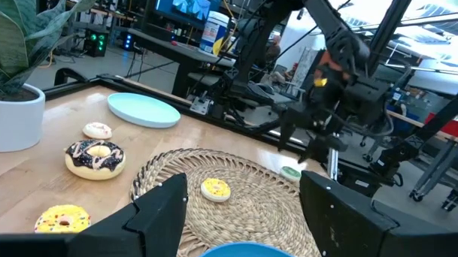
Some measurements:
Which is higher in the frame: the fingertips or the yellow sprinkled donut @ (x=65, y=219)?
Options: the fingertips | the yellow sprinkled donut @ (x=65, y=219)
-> the fingertips
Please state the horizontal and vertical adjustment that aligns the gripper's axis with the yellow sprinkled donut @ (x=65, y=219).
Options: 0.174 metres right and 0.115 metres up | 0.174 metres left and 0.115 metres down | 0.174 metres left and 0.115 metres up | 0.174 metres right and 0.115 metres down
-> 0.174 metres left and 0.115 metres down
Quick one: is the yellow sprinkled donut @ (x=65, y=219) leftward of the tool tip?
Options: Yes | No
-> Yes
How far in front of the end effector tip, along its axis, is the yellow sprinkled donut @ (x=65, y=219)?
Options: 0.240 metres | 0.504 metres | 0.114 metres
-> 0.114 metres
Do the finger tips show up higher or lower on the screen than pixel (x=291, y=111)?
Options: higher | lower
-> lower
